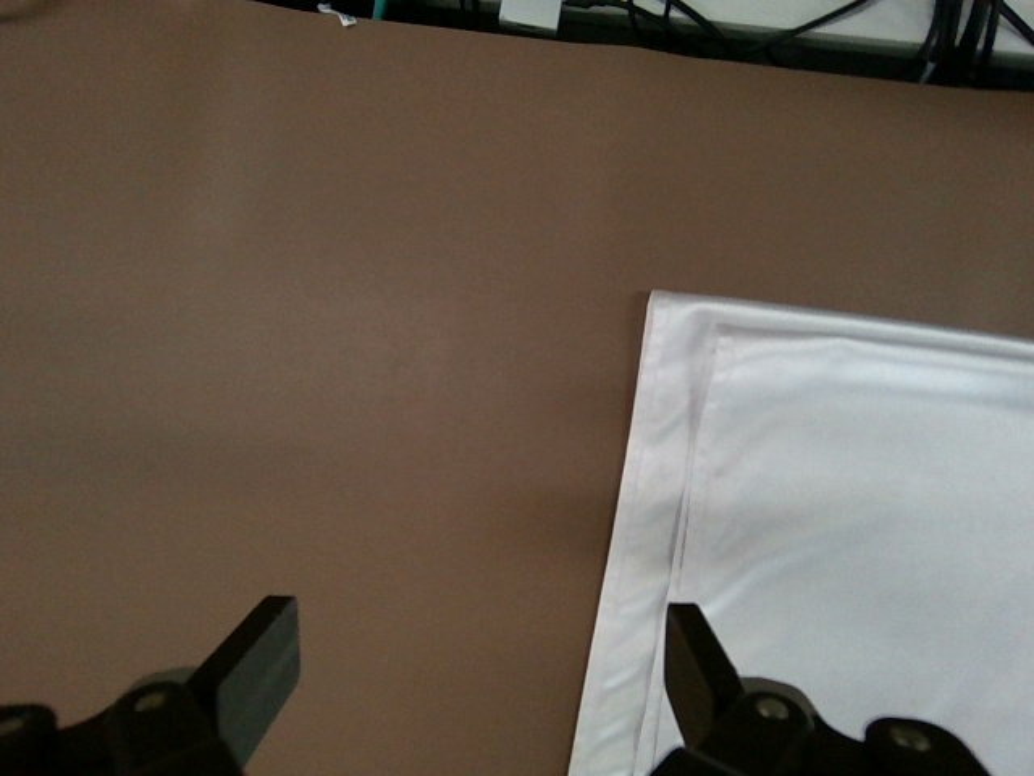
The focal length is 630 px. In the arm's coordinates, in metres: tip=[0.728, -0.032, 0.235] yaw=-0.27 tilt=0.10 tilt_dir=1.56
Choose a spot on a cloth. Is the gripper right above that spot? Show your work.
Cloth: pixel (828, 484)
Going straight down, the gripper lands at: (516, 495)
Error right in the image ≈ 0.196 m
Error up in the image ≈ 0.003 m
Image right, in the arm's axes = (cos(yaw), sin(yaw)) = (cos(-0.27), sin(-0.27)) = (0.964, -0.267)
Image up, in the arm's axes = (-sin(yaw), cos(yaw)) = (0.267, 0.964)
Move = error right × image right + error up × image up = 0.196 × (0.964, -0.267) + 0.003 × (0.267, 0.964) = (0.190, -0.049) m
Target = tip + move = (0.728, -0.032) + (0.190, -0.049) = (0.918, -0.081) m
Length of the move = √(0.190² + (-0.049)²) = 0.196 m
Lined up (within 0.02 m)? 0.196 ≥ 0.02, so no
